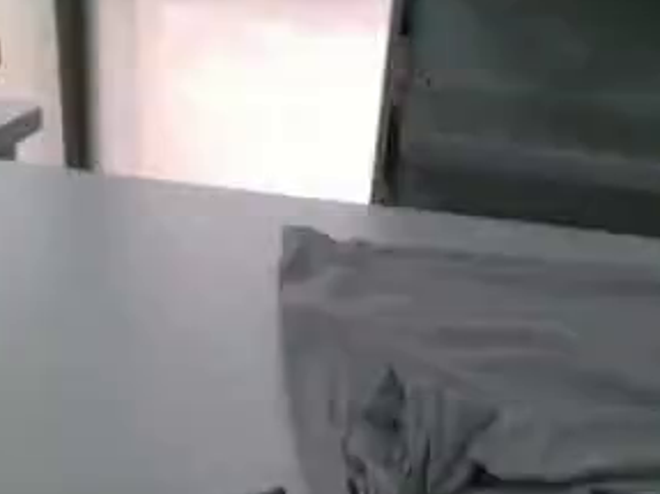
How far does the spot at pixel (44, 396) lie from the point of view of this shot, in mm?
319 millimetres.
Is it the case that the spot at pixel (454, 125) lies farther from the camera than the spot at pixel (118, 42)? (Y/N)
N.
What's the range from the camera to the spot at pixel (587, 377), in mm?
369 millimetres.
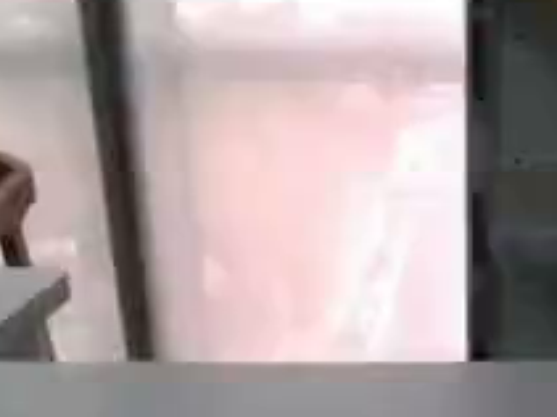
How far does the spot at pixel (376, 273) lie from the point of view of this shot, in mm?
1708 millimetres.
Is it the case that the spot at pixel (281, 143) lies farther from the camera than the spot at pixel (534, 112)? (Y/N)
Y.
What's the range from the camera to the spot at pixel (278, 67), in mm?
1679 millimetres.
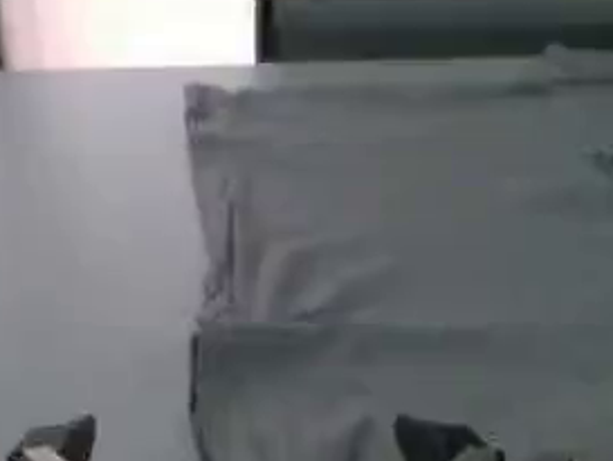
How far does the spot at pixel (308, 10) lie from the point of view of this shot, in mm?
1205 millimetres.
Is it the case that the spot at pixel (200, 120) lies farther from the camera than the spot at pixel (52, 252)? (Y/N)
Y.
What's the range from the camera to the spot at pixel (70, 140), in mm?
531 millimetres.
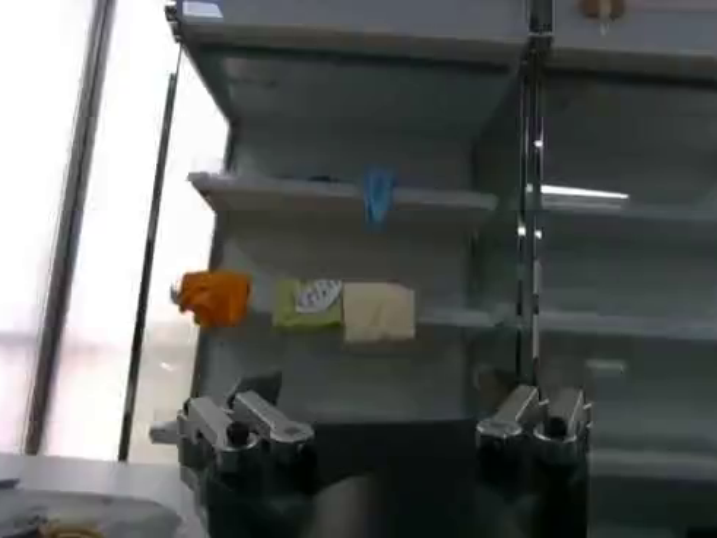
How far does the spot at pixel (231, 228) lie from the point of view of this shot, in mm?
1747 millimetres.
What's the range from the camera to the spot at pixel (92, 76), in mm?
2079 millimetres.
